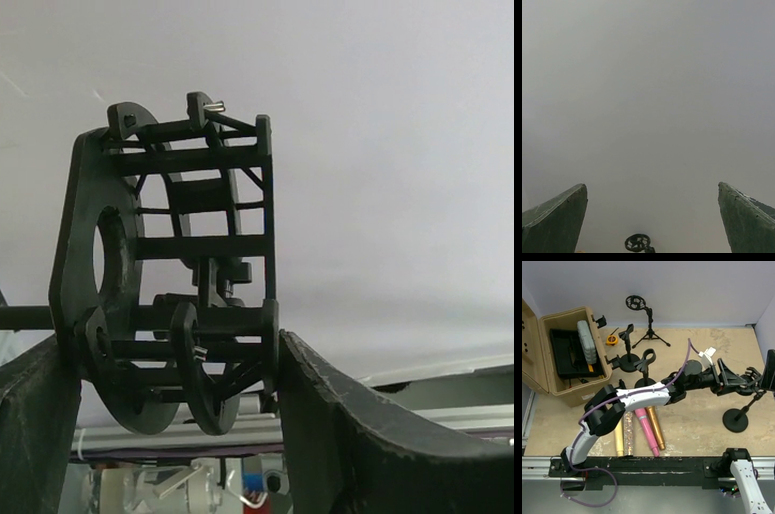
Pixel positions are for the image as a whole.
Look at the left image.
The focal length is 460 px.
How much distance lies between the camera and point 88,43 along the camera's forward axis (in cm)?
34.3

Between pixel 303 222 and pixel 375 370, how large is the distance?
302 millimetres

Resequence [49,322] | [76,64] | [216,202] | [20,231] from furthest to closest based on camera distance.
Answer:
[20,231] > [76,64] > [216,202] > [49,322]

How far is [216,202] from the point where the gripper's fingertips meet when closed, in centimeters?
5.8

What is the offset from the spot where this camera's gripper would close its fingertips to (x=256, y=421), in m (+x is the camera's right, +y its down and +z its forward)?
(0.023, 0.199, 0.485)

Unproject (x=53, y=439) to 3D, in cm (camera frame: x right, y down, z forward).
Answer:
(-5.0, 4.5, 10.8)

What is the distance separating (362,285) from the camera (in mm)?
561

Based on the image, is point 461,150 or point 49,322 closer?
point 49,322

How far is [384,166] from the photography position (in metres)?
0.460

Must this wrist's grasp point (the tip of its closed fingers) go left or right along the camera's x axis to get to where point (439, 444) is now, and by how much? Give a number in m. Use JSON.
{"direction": "right", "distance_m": 0.049}

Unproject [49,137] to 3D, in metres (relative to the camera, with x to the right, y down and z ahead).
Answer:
(-0.183, -0.105, 0.387)

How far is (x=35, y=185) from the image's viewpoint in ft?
1.356

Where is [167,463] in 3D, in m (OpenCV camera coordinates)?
(-0.127, 0.292, 0.637)

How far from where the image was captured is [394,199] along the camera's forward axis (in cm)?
48.9

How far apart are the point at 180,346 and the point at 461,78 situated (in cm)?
39.8

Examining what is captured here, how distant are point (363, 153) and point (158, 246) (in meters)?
0.317

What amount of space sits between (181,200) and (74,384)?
82 millimetres

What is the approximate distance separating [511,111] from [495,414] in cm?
39.1

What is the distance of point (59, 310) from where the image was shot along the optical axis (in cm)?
11.3

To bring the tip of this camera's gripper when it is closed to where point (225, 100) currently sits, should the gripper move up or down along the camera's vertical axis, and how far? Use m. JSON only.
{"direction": "up", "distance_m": 0.156}

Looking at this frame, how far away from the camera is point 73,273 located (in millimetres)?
121

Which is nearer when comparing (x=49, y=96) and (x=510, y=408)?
(x=49, y=96)

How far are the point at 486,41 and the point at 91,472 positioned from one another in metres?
0.733

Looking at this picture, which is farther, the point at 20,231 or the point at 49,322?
the point at 20,231

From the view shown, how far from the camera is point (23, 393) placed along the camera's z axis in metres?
0.088

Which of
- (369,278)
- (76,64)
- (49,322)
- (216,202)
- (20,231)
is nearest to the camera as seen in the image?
(49,322)

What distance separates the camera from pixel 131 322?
165 millimetres
